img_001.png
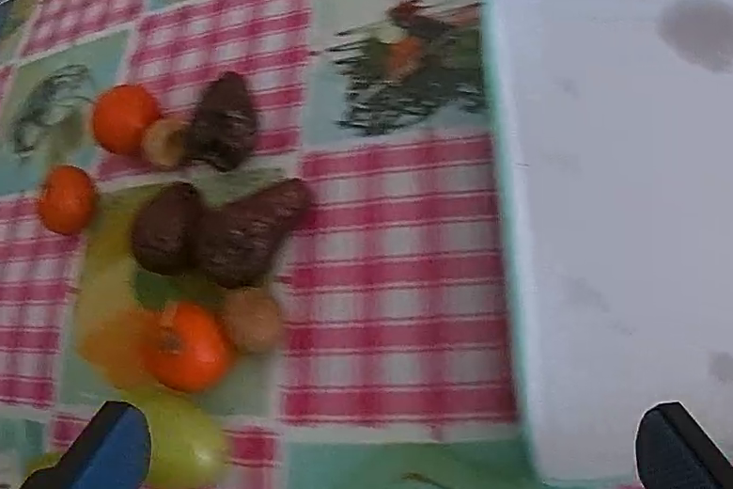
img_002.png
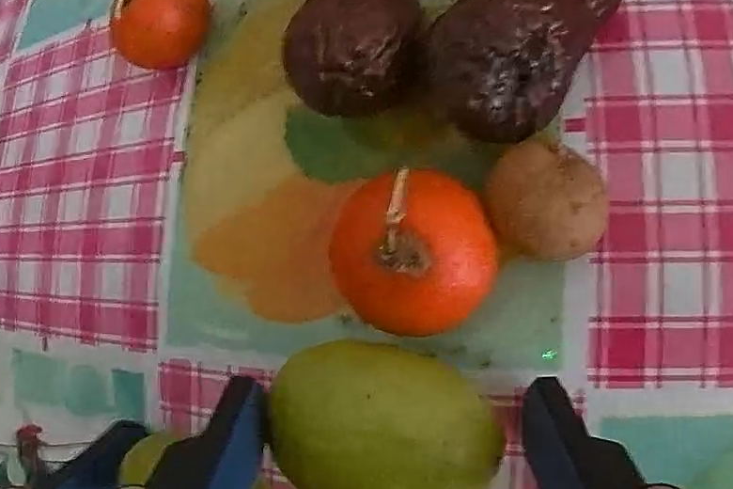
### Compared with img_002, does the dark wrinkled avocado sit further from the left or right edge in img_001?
Right

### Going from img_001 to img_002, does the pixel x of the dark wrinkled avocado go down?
No

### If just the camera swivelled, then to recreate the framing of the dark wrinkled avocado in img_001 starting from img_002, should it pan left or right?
Right

